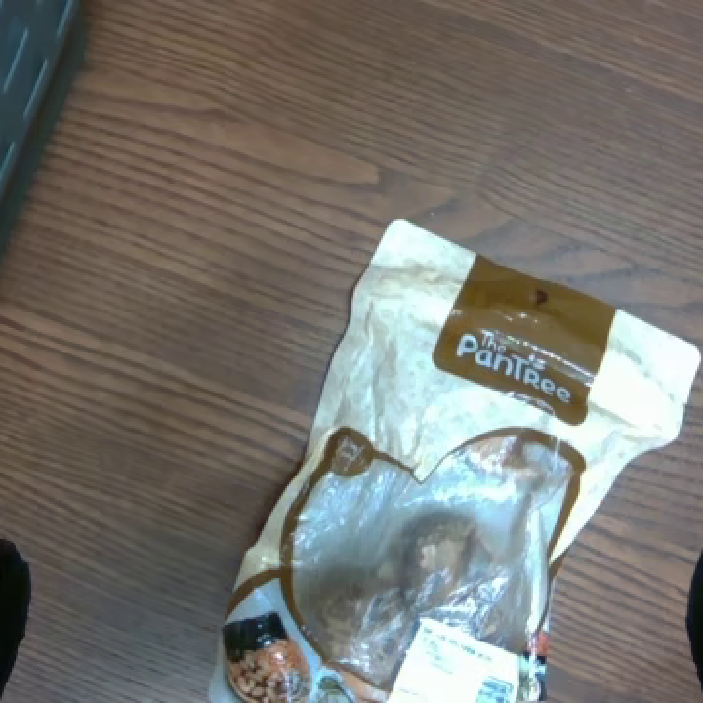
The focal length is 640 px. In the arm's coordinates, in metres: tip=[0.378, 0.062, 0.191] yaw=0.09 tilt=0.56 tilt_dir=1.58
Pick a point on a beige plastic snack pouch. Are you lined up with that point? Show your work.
Beige plastic snack pouch: pixel (502, 387)
Going straight down, the gripper lands at: (325, 473)
Error right in the picture ≈ 0.074 m
Error up in the picture ≈ 0.038 m
Picture right, in the arm's axes = (cos(yaw), sin(yaw)) = (cos(0.09), sin(0.09)) = (0.996, 0.090)
Picture up, in the arm's axes = (-sin(yaw), cos(yaw)) = (-0.090, 0.996)
Move = error right * picture right + error up * picture up = 0.074 * (0.996, 0.090) + 0.038 * (-0.090, 0.996) = (0.070, 0.045) m
Goal = tip + move = (0.378, 0.062) + (0.070, 0.045) = (0.448, 0.107) m
Length of the move = sqrt(0.070^2 + 0.045^2) = 0.083 m
Lined up (within 0.02 m)? 0.083 >= 0.02, so no
